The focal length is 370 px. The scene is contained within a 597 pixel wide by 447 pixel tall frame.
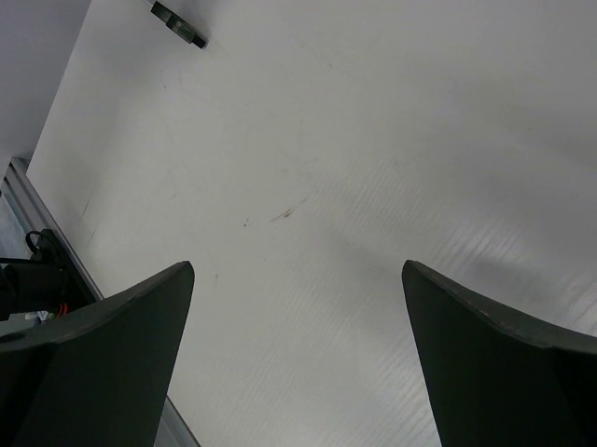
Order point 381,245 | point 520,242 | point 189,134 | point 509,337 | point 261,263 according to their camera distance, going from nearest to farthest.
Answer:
1. point 509,337
2. point 520,242
3. point 381,245
4. point 261,263
5. point 189,134

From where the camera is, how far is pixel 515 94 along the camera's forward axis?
231 millimetres

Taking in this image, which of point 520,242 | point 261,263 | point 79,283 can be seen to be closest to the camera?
point 520,242

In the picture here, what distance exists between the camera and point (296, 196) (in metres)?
0.312

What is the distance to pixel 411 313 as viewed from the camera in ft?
0.457

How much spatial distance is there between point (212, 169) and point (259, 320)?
0.159 m

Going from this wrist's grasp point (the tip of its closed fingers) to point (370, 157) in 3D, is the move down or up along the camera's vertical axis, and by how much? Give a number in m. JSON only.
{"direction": "up", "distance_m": 0.072}

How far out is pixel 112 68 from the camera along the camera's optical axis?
0.496 m

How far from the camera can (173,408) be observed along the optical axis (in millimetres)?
368

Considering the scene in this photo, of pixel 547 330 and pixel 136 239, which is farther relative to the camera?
pixel 136 239

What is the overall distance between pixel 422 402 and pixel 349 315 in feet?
0.248

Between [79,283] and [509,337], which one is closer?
[509,337]

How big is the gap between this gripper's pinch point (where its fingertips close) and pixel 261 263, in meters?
0.179

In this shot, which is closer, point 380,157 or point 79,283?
point 380,157

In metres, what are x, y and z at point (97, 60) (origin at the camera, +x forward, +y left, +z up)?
(0.521, 0.292, 0.244)

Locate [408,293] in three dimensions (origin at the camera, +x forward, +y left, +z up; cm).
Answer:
(14.5, -4.3, -2.6)

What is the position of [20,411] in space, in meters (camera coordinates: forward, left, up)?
(0.062, 0.047, -0.031)

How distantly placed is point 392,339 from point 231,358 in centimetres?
15.5

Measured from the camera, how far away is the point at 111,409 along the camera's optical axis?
0.088 meters

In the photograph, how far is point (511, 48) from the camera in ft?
0.772

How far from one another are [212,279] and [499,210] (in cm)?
25.4

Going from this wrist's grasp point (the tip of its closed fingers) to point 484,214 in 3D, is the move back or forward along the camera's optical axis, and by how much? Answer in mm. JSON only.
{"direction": "forward", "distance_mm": 83}

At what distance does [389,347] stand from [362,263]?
0.207 ft

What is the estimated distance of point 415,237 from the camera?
0.255 m

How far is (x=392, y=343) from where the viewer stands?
10.07 inches

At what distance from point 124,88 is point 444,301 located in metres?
0.501

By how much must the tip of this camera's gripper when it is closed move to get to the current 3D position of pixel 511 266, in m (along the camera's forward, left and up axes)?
(0.072, -0.132, -0.006)
